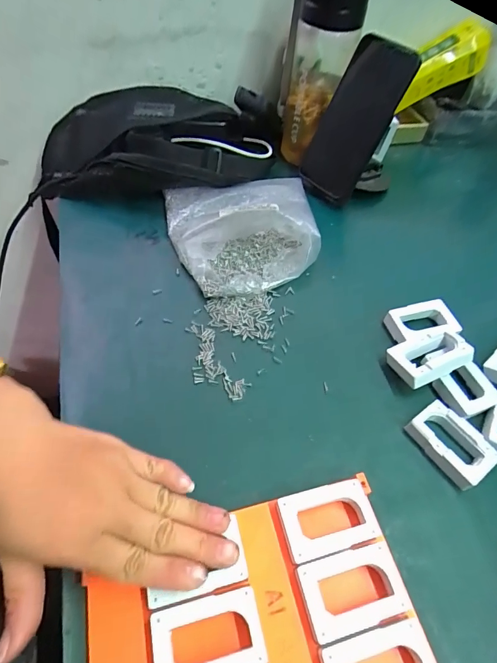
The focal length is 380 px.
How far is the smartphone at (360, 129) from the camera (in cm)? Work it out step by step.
Edge pixels: (395, 42), (316, 195)
True span across the line of sight ≈ 19.6 cm
Apparent span = √((395 − 316)² + (195 − 42)²) = 172 px
Depth = focal length × true span / apparent span = 380 × 19.6 / 172 = 43.3 cm
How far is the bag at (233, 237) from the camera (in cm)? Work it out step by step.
Edge pixels: (169, 237), (321, 237)
True span across the line of sight ≈ 16.2 cm
Apparent span = 321 − 169 = 152 px
Depth = focal length × true span / apparent span = 380 × 16.2 / 152 = 40.5 cm
